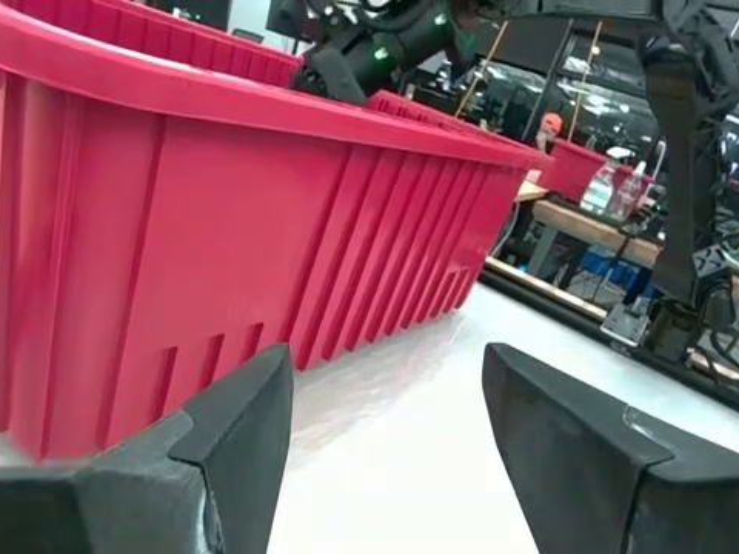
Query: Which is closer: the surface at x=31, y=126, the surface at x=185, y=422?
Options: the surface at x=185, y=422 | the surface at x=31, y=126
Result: the surface at x=185, y=422
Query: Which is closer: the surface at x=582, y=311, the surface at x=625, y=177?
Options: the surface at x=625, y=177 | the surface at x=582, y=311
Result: the surface at x=582, y=311
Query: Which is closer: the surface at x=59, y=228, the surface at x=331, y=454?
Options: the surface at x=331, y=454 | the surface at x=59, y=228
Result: the surface at x=59, y=228
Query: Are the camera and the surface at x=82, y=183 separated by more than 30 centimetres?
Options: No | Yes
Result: No
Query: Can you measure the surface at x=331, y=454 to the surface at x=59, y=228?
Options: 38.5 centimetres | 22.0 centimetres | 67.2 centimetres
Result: 22.0 centimetres
